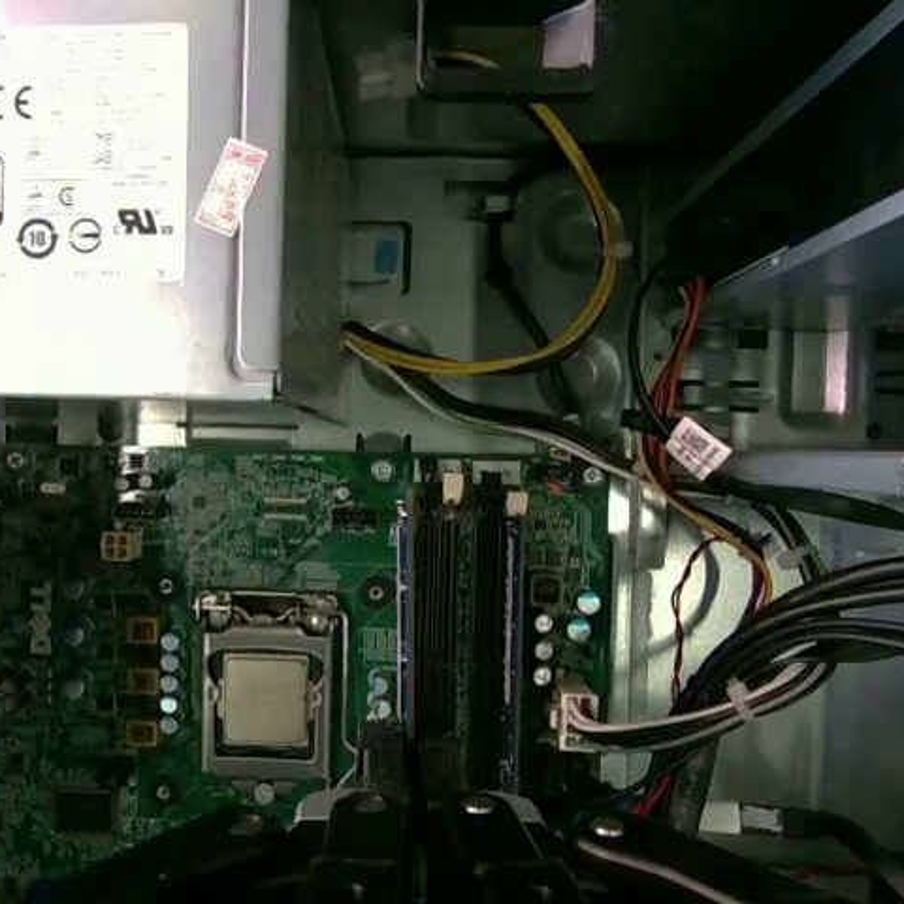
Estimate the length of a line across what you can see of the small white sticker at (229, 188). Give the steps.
Real size ≈ 1.5 cm
Endpoints: (214, 229), (247, 143)
Size in the image = √((247 - 214)² + (229 - 143)²) = 92 px
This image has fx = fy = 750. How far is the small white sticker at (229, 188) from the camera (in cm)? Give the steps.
Depth = focal length · real size / size in the image = 750 · 1.5 / 92 = 12.2 cm
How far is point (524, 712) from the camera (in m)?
0.252
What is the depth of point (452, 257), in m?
0.269
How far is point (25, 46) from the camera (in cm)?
12.2
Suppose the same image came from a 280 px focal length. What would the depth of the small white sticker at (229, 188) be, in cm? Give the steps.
Depth = focal length · real size / size in the image = 280 · 1.5 / 92 = 4.6 cm
